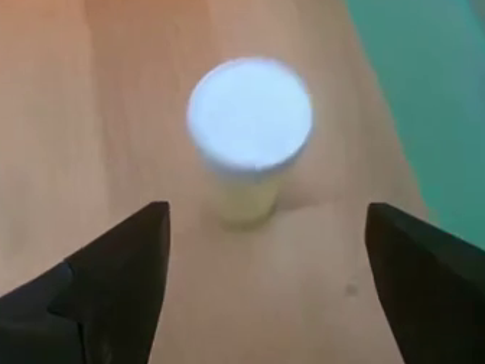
What width must the gripper clear to close on the cap at (x=250, y=107) (centimetres)? Round it.
approximately 3 cm
How far off is the cap at (x=250, y=107) from whoever took this picture (centimetres)? Round it.
approximately 10 cm
